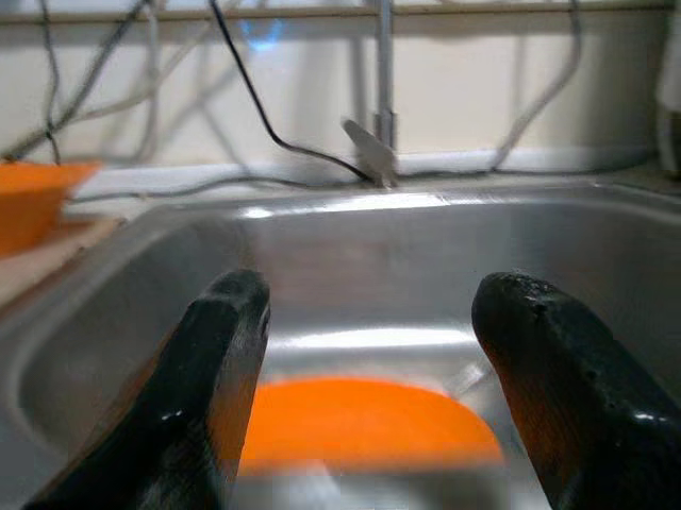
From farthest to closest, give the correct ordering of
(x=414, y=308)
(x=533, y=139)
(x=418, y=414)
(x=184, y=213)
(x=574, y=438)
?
(x=533, y=139)
(x=414, y=308)
(x=184, y=213)
(x=418, y=414)
(x=574, y=438)

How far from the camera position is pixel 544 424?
2.81 inches

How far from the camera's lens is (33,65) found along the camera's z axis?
1.582 ft

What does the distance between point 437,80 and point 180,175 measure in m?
0.350

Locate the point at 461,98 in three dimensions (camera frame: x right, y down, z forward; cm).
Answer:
(15.8, -19.6, 55.0)

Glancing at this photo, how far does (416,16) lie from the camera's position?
1.674ft

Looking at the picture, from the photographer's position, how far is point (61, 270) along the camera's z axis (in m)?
0.303

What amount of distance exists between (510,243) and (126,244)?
39.7cm

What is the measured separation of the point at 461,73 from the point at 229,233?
1.159 feet

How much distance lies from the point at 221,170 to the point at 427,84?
0.285 metres

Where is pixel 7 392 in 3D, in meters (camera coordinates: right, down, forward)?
(-0.136, 0.059, 0.173)

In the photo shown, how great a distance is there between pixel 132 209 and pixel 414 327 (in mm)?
350

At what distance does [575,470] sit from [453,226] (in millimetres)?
435

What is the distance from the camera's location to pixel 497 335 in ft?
0.298

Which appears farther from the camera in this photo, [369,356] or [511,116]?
[511,116]

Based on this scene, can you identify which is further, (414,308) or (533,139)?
(533,139)

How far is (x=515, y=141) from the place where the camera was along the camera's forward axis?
22.56 inches

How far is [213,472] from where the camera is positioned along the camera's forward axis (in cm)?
6.2

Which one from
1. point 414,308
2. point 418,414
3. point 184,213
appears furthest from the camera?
point 414,308

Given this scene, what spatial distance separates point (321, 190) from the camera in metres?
0.529

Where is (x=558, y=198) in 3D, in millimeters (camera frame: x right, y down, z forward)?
(241, -56, 468)

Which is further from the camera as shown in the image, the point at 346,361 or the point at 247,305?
the point at 346,361

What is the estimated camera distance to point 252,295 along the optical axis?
3.31 inches
